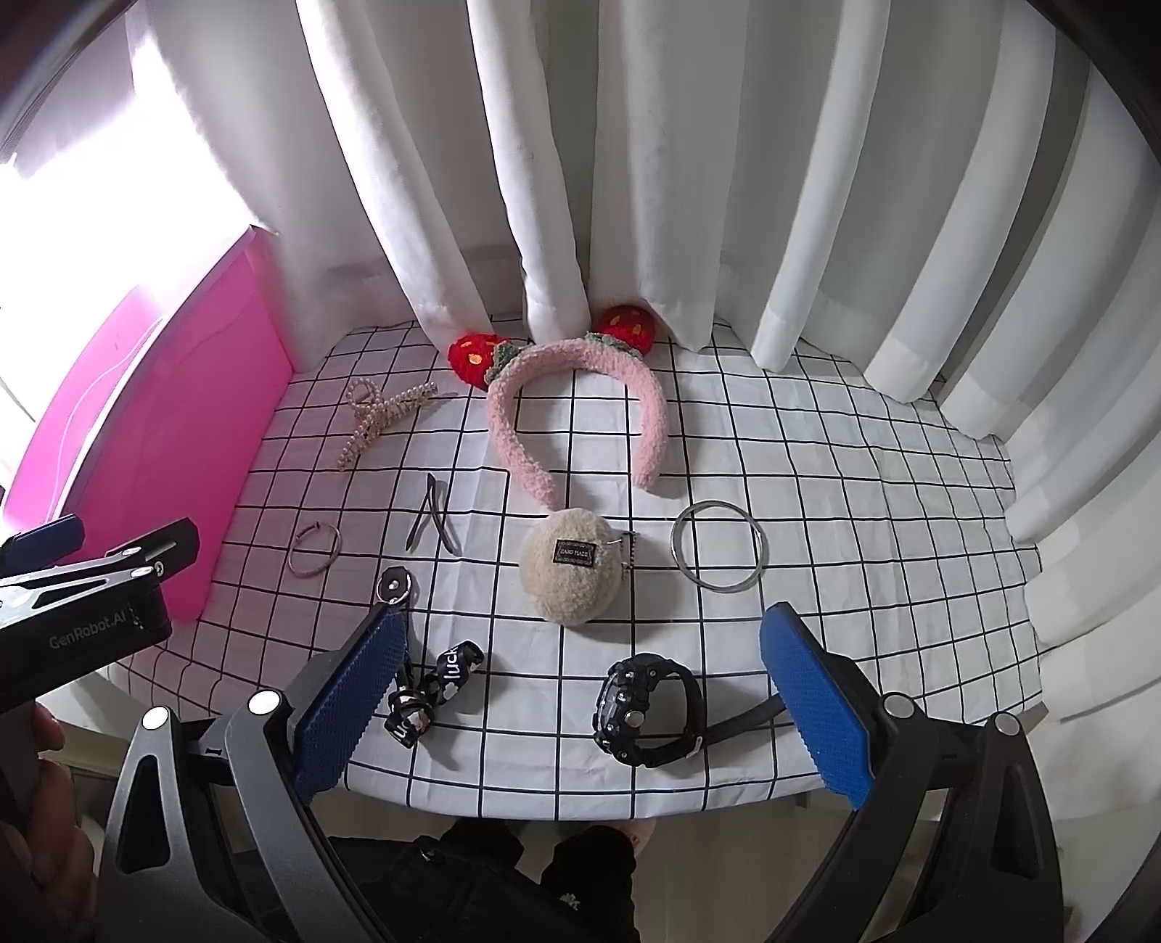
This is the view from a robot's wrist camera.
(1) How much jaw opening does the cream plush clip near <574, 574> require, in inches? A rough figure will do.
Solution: 3 inches.
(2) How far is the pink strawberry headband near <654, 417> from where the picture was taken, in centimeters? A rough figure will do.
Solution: 35 centimeters.
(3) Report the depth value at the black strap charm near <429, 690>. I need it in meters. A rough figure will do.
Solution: 0.26 meters.
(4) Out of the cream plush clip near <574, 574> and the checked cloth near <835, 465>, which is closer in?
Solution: The cream plush clip.
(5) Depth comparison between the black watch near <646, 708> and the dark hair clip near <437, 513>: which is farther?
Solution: The dark hair clip.
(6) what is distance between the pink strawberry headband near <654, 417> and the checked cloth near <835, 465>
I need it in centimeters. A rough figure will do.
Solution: 17 centimeters.
